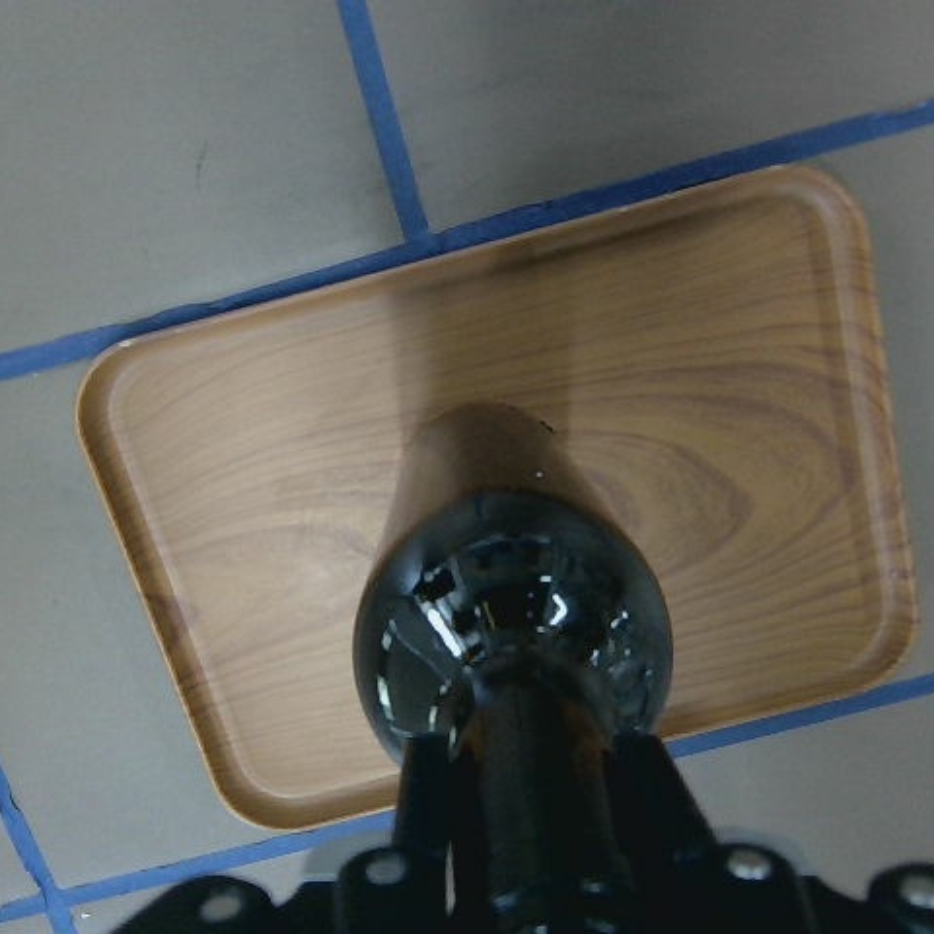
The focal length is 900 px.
Operator: Is the tray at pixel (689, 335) located on the left relative to the gripper in this image?
A: Yes
B: No
Robot: B: No
Operator: From this vantage point, how far off is the tray?
A: 356 millimetres
B: 190 millimetres
Robot: A: 356 millimetres
Operator: From the hand camera, give the tray's vertical offset from the gripper centerline.
A: down by 89 millimetres
B: up by 89 millimetres
Robot: B: up by 89 millimetres
